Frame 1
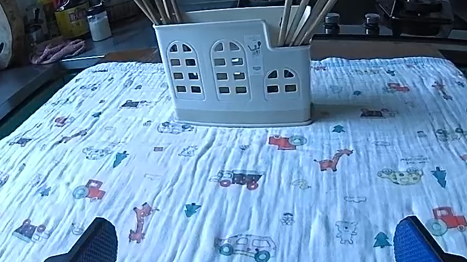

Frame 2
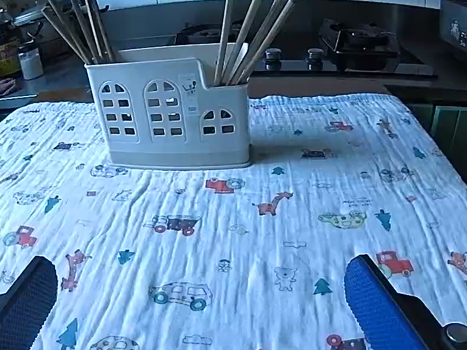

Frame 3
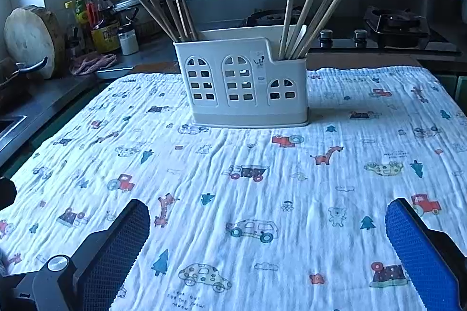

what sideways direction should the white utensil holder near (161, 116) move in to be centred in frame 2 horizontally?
Right
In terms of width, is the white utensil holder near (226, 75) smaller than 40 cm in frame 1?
Yes
